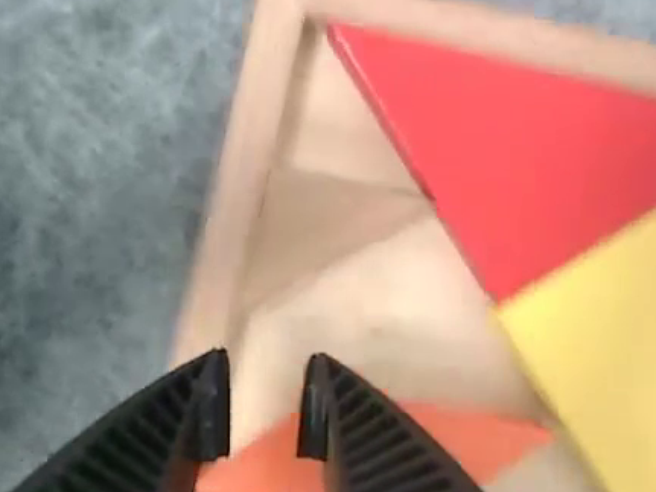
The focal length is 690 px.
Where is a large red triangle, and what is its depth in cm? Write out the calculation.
Position in the image: (534, 160)
Endpoints: (493, 296), (544, 70)
Size in the image = sqrt((544 - 493)^2 + (296 - 70)^2) = 232 px
True size ≈ 4.7 cm
Depth = focal length * true size / size in the image = 690 * 4.7 / 232 = 14.0 cm
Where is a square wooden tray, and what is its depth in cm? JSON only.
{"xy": [324, 252], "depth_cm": 14.7}
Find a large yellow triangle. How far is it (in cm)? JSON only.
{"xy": [620, 335], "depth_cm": 14.3}
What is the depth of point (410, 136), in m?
0.142
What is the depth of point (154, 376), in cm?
14.9
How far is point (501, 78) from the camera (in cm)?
14.2
